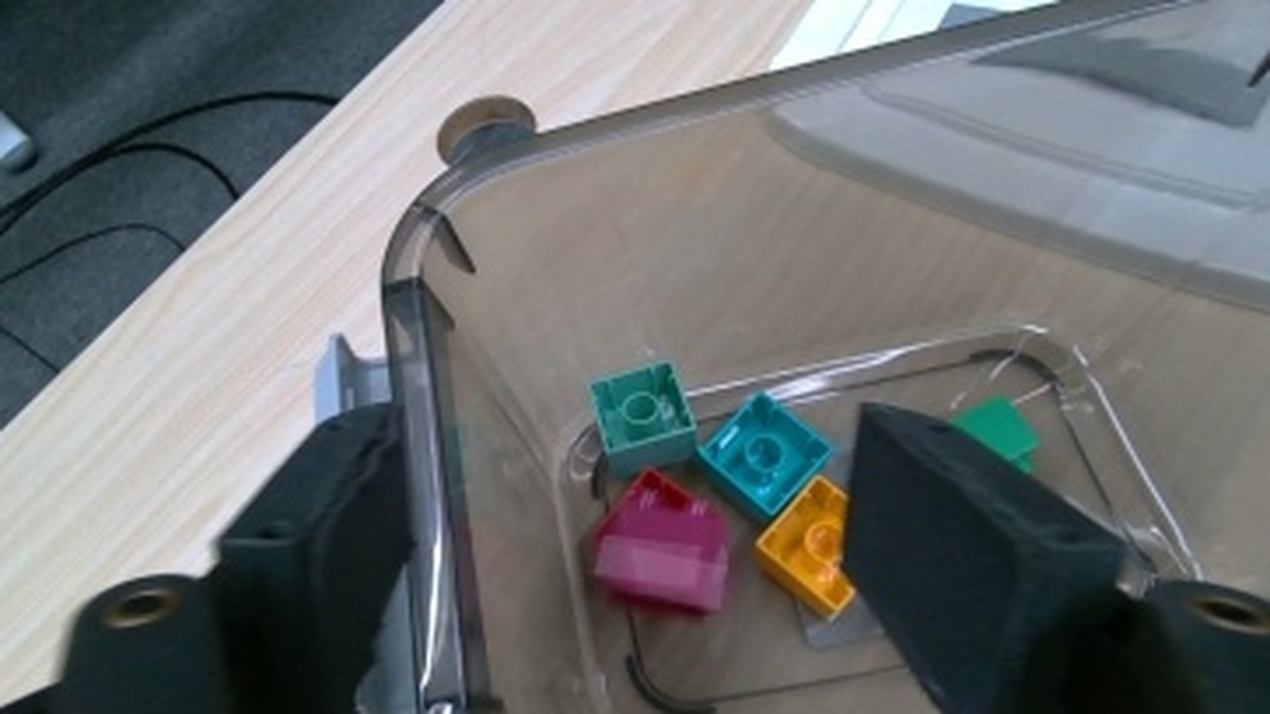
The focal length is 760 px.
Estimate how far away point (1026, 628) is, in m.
0.07
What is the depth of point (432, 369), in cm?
17.3
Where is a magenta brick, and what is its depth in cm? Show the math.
Position in the image: (662, 544)
Edges: (607, 511), (723, 589)
Size in the image = √((723 − 607)² + (589 − 511)²) = 140 px
True size ≈ 4.5 cm
Depth = focal length × true size / size in the image = 760 × 4.5 / 140 = 24.4 cm
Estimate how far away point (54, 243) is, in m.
1.29
